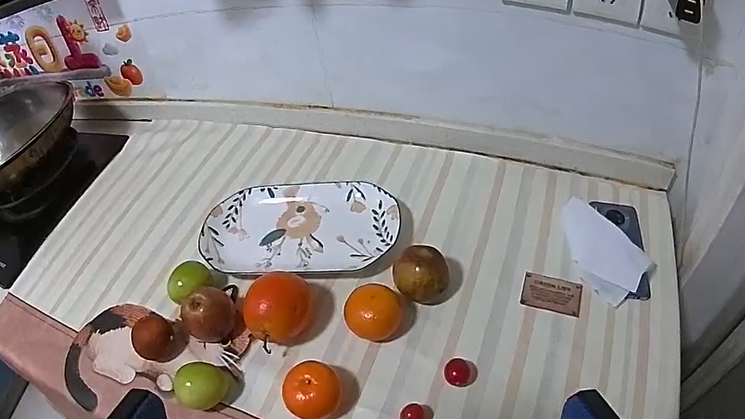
Q1. Packing a shelf left to right in the order shown in the photo, does the lid at (16, 117) go in before or after the cherry tomato at (458, 372)?
A1. Before

Q2. If you stood in front of the camera facing into its lens, which hand would be on the side of the lid at (16, 117): right or left?
A2. Right

Q3. A gripper sweeps horizontally across the image from the right edge to the left edge. Which does it pass first, the brown fruit at (420, 274) or the white tissue at (613, 264)?
A3. The white tissue

Q4. From the viewpoint of someone looking back toward the camera, is the cherry tomato at (458, 372) right of the white tissue at (613, 264)?
A4. Yes

